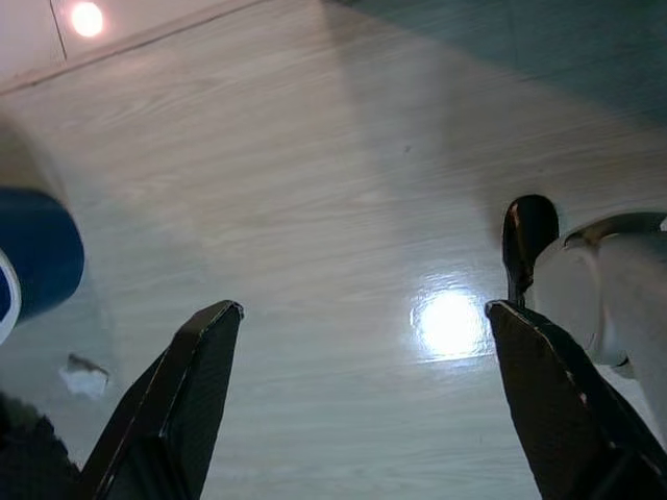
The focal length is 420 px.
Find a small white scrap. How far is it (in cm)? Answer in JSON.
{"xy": [80, 374], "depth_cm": 76.4}
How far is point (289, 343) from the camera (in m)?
0.681
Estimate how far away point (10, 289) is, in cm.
57.3
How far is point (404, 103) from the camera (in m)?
0.601
